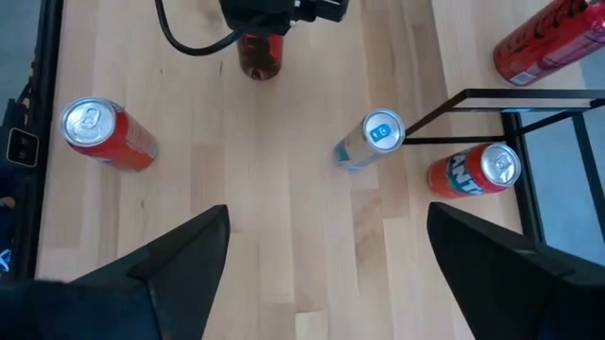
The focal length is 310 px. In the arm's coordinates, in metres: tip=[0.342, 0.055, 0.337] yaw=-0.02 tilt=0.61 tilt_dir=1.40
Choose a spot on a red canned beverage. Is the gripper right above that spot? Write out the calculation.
Red canned beverage: pixel (259, 48)
Spot straight below the gripper: (285, 240)
Gap right in the picture: about -0.041 m
Gap up in the picture: about 0.243 m
Picture right, in the arm's axes = (cos(yaw), sin(yaw)) = (cos(-0.02), sin(-0.02)) = (1.000, -0.020)
Picture up, in the arm's axes = (-sin(yaw), cos(yaw)) = (0.020, 1.000)
Move = gap right * picture right + gap up * picture up = -0.041 * (1.000, -0.020) + 0.243 * (0.020, 1.000) = (-0.036, 0.244) m
Target = tip + move = (0.342, 0.055) + (-0.036, 0.244) = (0.306, 0.299) m
Distance to move = sqrt((-0.036)^2 + 0.244^2) = 0.247 m
Lined up (within 0.02 m)? 0.247 >= 0.02, so no
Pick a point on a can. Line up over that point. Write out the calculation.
Can: pixel (479, 171)
Spot straight below the gripper: (285, 240)
Gap right in the picture: about 0.235 m
Gap up in the picture: about 0.082 m
Picture right, in the arm's axes = (cos(yaw), sin(yaw)) = (cos(-0.02), sin(-0.02)) = (1.000, -0.020)
Picture up, in the arm's axes = (-sin(yaw), cos(yaw)) = (0.020, 1.000)
Move = gap right * picture right + gap up * picture up = 0.235 * (1.000, -0.020) + 0.082 * (0.020, 1.000) = (0.237, 0.077) m
Target = tip + move = (0.342, 0.055) + (0.237, 0.077) = (0.579, 0.132) m
Distance to move = sqrt(0.237^2 + 0.077^2) = 0.249 m
Lined up already (within 0.02 m)? 0.249 >= 0.02, so no
